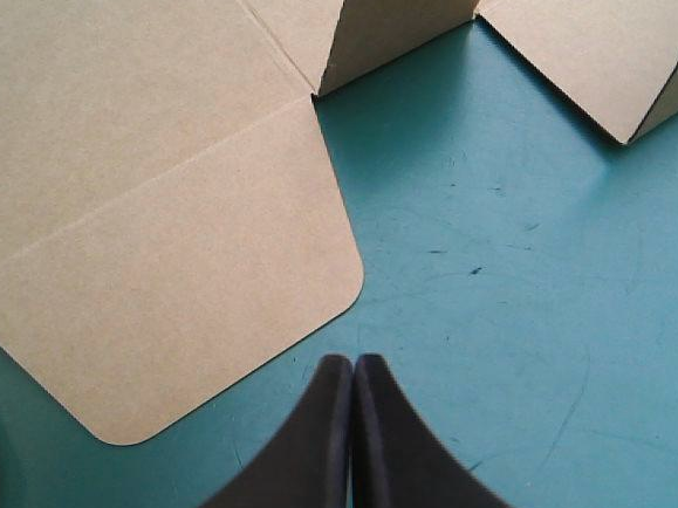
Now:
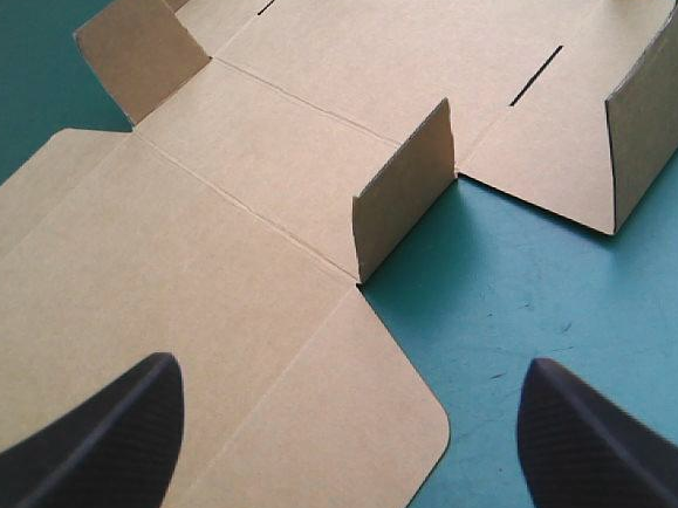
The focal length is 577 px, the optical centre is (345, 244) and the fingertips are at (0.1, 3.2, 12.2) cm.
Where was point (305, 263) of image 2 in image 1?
[256, 47]
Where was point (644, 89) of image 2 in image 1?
out of view
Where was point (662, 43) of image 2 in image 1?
out of view
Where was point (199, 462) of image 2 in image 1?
[43, 226]
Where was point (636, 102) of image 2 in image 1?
out of view
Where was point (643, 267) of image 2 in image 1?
[639, 192]
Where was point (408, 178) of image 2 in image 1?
out of view
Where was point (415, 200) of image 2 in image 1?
[422, 18]
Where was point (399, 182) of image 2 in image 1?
out of view
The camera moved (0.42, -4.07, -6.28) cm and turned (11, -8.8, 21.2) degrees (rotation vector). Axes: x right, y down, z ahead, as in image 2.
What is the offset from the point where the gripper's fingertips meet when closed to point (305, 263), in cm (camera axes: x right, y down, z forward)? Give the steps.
Match in image 1: (256, 47)
Lens distortion: small
With the camera's turn undone = (256, 47) rotated by (-11, 8.8, -21.2) degrees = (304, 191)
Shift in y = 191 - 263 = -72 px
Pixels from centre = 191 - 244 = -53 px
Depth = (focal length * move down - pixels from centre * move ahead) / shift = (577 * (-4.07) - (-53) * (-6.28)) / (-72) = (-2348.39 - 332.84) / (-72) = -2681.23 / (-72) = 37.2 cm
Right of the camera = (x - centre x) * depth / focal length = (305 - 345) * 37.2 / 577 = -2.6 cm
Down from the camera = (y - centre y) * depth / focal length = (263 - 244) * 37.2 / 577 = 1.2 cm
Offset = (right, down, depth) - fingertips = (-2.6, 1.2, 37.2) - (0.1, 3.2, 12.2) = (-2.7, -2.0, 25.0) cm
Between the fingers? no
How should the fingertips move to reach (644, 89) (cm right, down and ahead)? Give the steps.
Match in image 1: out of view, so can't triangulate
Depth ~ 27.3 cm
Right of the camera ~ 14.0 cm
Down from the camera ~ -7.3 cm
Offset = (right, down, depth) - fingertips = (14.0, -7.3, 27.3) - (0.1, 3.2, 12.2) = (13.9, -10.5, 15.1) cm
Between the fingers? no
